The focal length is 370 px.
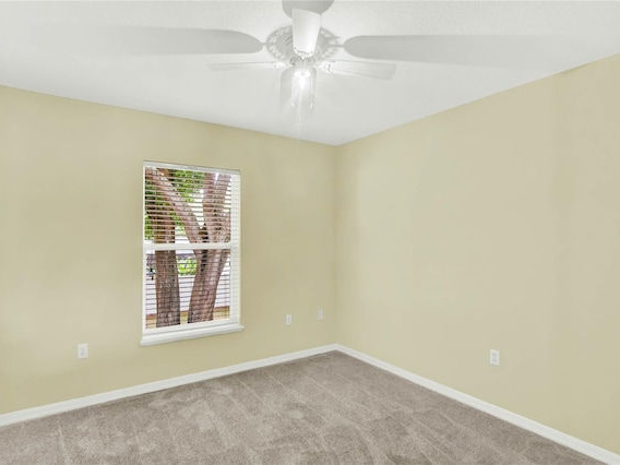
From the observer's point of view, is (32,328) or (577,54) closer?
(577,54)

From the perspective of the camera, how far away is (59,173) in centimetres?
287

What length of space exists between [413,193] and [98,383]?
10.6 feet

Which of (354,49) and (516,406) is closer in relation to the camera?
(354,49)

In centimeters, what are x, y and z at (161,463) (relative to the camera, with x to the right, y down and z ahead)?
(-91, 140, 222)

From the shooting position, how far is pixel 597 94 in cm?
231

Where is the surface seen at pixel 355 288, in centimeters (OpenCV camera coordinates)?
(52, 65, 423)

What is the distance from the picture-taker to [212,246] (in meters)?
3.63

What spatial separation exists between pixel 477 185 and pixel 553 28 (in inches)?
50.3

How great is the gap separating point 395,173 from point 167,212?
7.45 ft

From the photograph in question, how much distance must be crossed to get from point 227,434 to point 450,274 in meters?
2.18

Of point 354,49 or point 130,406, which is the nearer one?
point 354,49

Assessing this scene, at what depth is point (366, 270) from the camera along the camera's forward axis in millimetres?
4078

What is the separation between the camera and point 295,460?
7.37 feet

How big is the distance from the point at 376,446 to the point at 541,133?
2428 mm

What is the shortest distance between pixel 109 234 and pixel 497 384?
3.35 metres

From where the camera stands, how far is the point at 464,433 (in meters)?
2.55

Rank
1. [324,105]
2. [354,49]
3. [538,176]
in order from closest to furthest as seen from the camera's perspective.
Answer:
[354,49], [538,176], [324,105]

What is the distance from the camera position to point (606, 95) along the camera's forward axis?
2275 millimetres

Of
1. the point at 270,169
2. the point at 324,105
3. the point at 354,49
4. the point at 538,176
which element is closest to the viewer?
the point at 354,49

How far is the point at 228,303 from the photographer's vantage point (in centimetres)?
378

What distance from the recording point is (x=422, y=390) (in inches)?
129

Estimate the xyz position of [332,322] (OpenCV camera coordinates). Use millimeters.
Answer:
(274, 1102, 4470)
